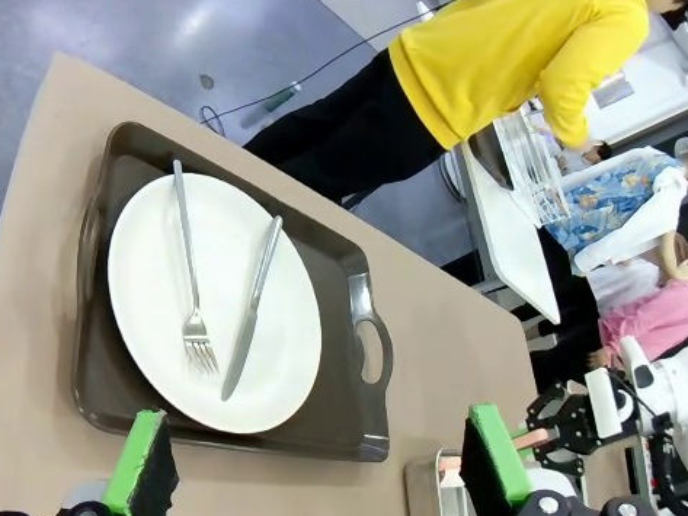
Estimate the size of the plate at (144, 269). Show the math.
Actual span ≈ 25.3 cm
Edge pixels: (160, 177), (267, 429)
Span in pixels = √((267 − 160)² + (429 − 177)²) = 274 px
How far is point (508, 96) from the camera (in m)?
1.014
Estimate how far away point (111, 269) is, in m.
0.399
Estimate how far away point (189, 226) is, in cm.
47.8
